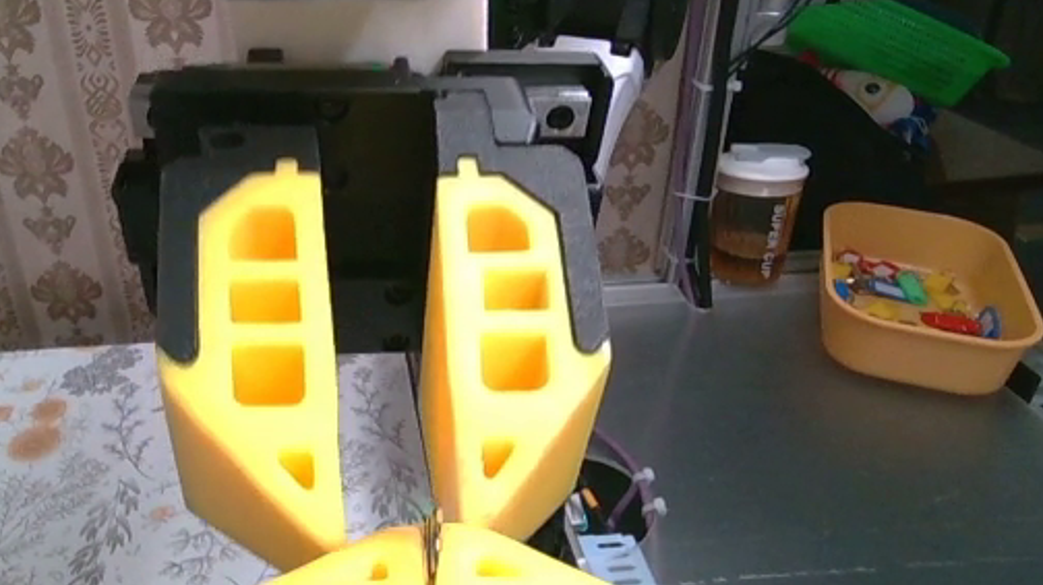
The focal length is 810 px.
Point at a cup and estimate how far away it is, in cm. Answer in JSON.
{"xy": [754, 213], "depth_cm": 79.5}
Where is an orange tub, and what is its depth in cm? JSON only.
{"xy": [919, 302], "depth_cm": 78.8}
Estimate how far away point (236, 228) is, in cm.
13.1
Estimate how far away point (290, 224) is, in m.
0.134
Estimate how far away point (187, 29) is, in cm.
68.7
